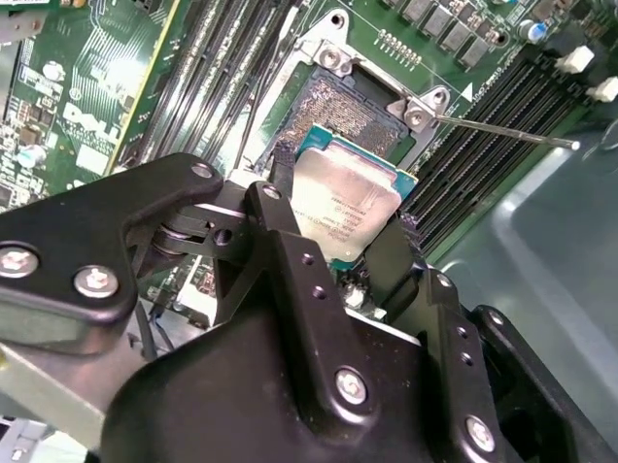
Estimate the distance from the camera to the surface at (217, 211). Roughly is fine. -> roughly 4 inches
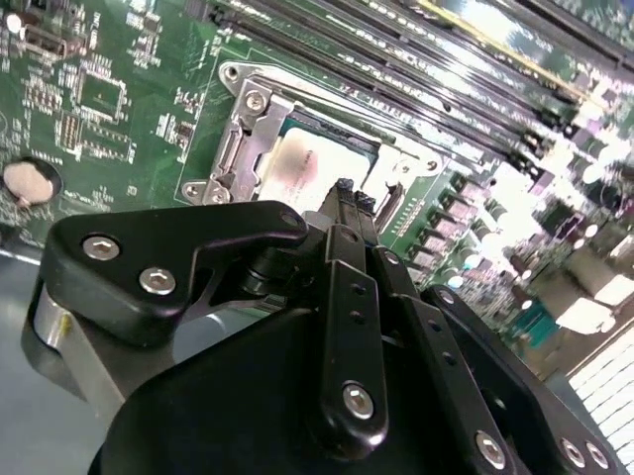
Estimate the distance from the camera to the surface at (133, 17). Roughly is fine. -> roughly 6 inches
